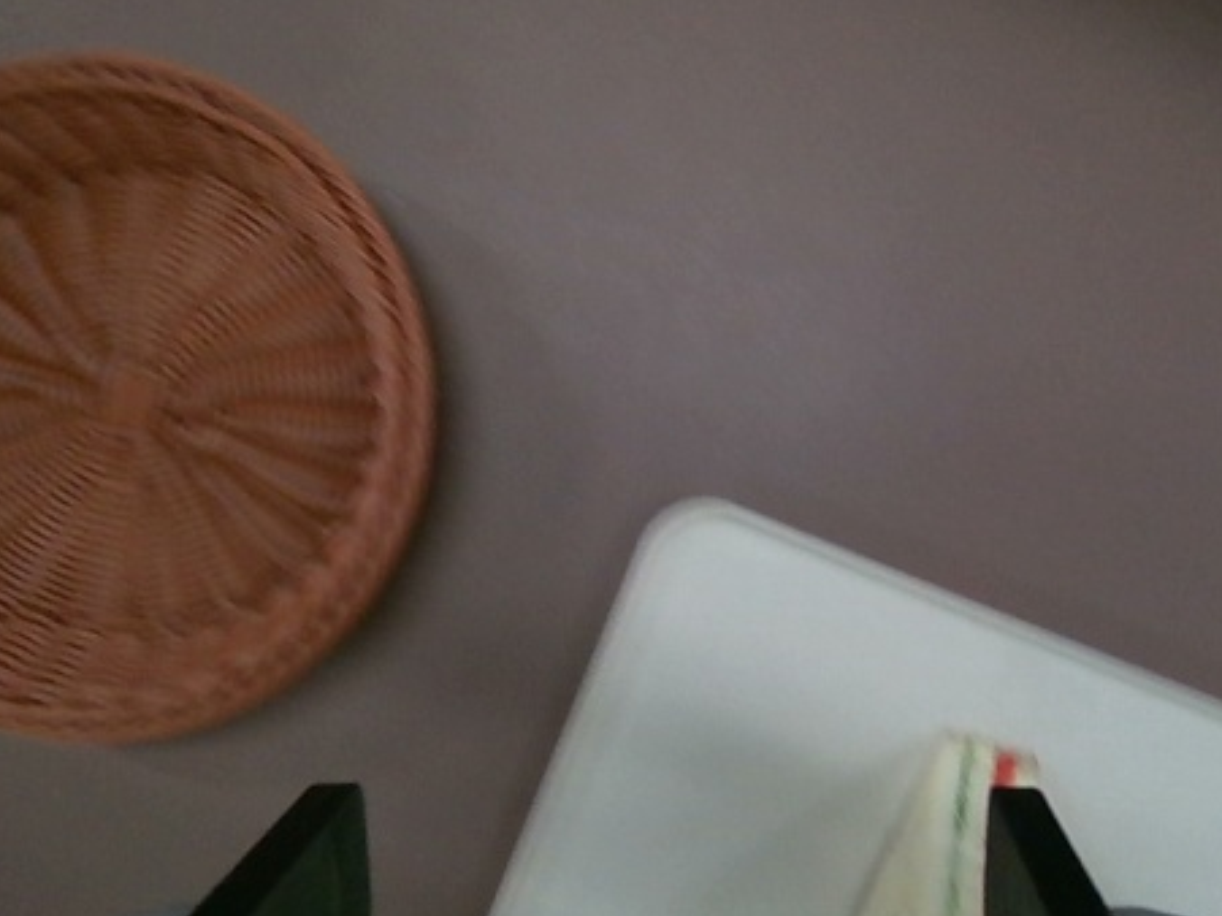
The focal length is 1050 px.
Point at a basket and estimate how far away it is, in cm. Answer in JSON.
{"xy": [163, 402], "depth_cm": 48.4}
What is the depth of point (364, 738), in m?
0.500
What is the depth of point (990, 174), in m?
0.511
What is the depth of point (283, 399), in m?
0.485
